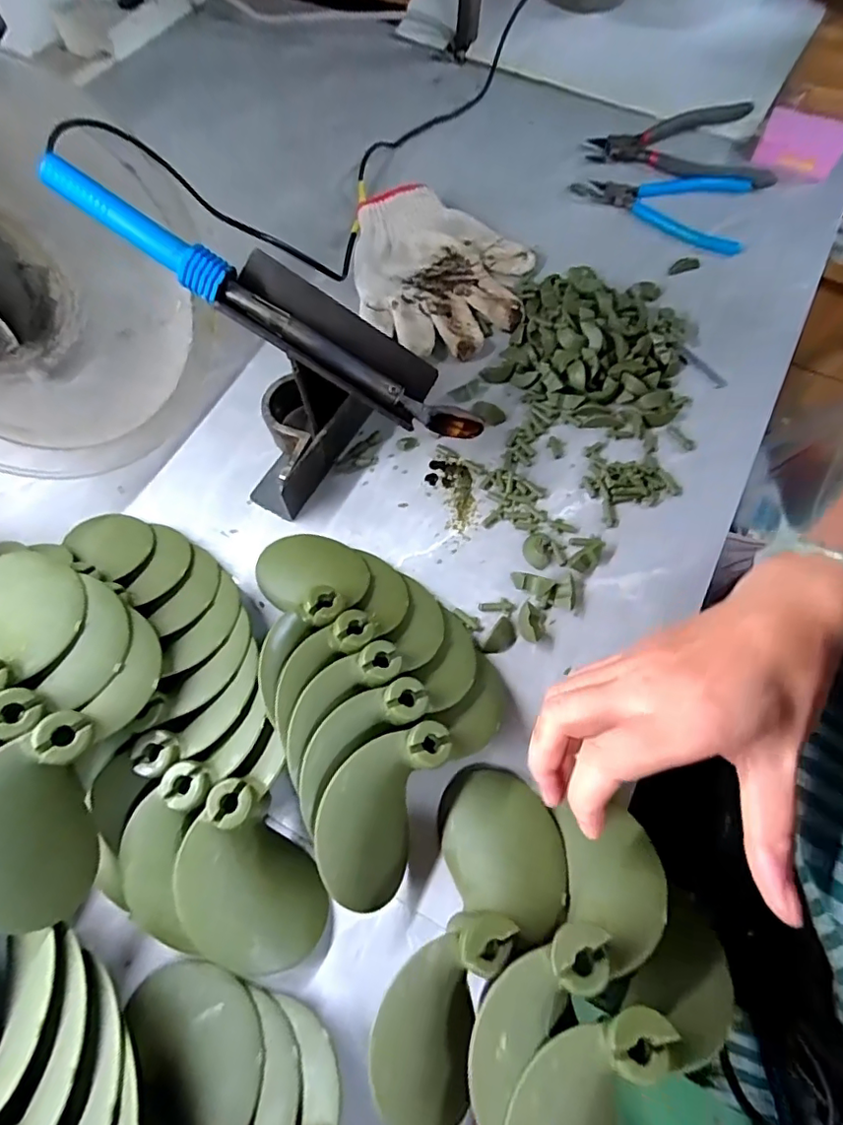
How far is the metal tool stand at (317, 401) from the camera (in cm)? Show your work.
Edge pixels: (220, 294), (412, 429)
Physical size ~ 15.3 cm
Size in pixels = sqrt((412 - 220)**2 + (429 - 294)**2) = 235 px
Focal length ~ 560 px
Depth = focal length * physical size / size in pixels = 560 * 15.3 / 235 = 36.5 cm
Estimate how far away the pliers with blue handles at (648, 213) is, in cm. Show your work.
Edge pixels: (570, 186), (742, 248)
Physical size ~ 17.2 cm
Size in pixels = sqrt((742 - 570)**2 + (248 - 186)**2) = 183 px
Depth = focal length * physical size / size in pixels = 560 * 17.2 / 183 = 52.6 cm
